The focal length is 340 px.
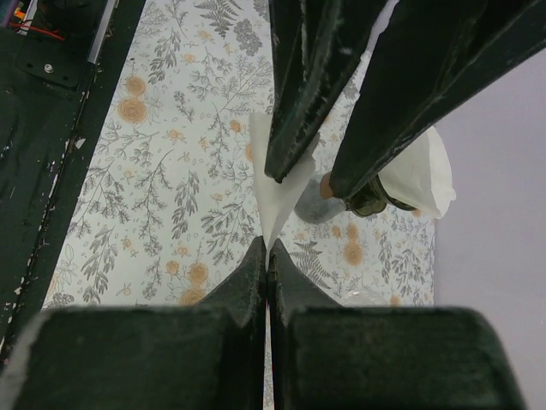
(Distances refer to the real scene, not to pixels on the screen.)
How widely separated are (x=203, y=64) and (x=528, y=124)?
63.0 centimetres

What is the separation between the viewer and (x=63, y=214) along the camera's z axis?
0.424 m

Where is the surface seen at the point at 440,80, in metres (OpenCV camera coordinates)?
(0.044, -0.033, 0.087)

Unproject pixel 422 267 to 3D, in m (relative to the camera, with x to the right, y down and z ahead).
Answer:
(0.324, 0.135, 0.727)

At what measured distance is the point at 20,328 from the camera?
14.98 inches

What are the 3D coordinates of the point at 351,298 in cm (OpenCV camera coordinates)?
(14.4, 17.0, 61.3)

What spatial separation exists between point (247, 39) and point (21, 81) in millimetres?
363

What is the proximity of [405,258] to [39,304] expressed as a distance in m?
0.641

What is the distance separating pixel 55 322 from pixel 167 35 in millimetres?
597

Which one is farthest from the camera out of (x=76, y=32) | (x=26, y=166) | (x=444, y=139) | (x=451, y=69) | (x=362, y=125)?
(x=444, y=139)

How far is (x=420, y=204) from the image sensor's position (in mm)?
414

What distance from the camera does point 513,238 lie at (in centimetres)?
62.7

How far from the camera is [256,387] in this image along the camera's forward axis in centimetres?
6.6

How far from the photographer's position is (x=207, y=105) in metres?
0.548

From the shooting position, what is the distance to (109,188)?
453mm

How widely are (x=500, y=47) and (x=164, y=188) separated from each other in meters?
0.460

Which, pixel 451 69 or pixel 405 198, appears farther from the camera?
pixel 405 198

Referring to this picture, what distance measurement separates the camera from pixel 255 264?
110 mm

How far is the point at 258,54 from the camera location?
0.619m

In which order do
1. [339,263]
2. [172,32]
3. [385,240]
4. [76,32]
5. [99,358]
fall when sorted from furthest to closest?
1. [385,240]
2. [339,263]
3. [172,32]
4. [76,32]
5. [99,358]

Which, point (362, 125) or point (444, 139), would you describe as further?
point (444, 139)

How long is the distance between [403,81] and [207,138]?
472 millimetres

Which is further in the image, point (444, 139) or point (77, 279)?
point (444, 139)
